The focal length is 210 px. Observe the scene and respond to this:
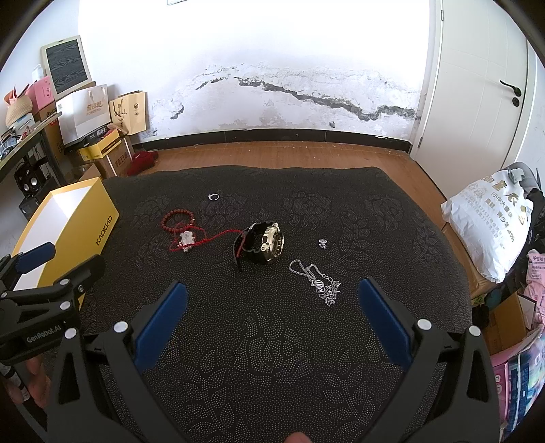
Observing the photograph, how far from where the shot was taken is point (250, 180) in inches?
17.55

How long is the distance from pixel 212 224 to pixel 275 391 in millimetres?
283

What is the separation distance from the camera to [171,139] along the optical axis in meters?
1.505

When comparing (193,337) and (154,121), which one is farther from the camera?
(154,121)

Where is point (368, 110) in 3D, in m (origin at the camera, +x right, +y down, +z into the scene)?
(0.736, -0.890, 1.353)

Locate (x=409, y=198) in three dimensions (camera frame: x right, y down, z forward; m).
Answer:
(0.317, -0.059, 0.412)

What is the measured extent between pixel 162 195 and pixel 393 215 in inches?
19.58

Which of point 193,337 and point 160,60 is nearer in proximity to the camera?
point 193,337

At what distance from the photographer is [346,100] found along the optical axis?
4.299 feet

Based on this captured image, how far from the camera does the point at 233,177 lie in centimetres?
45.5

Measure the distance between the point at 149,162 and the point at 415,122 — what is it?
2.221 metres

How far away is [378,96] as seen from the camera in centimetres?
125.6

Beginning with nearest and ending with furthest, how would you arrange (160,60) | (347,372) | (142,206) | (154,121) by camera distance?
(347,372) < (142,206) < (160,60) < (154,121)

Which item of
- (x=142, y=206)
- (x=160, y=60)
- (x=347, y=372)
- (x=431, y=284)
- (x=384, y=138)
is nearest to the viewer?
(x=347, y=372)

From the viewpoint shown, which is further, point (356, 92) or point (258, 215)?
point (356, 92)

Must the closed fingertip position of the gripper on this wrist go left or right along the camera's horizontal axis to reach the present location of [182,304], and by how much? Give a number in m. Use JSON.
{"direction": "left", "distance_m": 0.051}

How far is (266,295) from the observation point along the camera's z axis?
0.270 meters

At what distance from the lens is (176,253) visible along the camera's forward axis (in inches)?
12.43

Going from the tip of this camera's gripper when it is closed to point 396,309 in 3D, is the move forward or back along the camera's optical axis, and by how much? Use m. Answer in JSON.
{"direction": "back", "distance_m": 0.057}

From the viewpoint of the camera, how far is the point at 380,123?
4.658 feet

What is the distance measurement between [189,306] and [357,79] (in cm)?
166.5

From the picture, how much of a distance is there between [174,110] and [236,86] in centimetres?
53.5

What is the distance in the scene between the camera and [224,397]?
0.172 meters

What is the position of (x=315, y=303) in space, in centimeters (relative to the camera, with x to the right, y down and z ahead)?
(5.5, 10.7, 26.0)

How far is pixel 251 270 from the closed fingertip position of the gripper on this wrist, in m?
0.174

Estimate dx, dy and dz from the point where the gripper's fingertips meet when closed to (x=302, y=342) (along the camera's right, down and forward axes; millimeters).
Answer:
(33, 109, 95)

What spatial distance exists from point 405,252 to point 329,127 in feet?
4.704
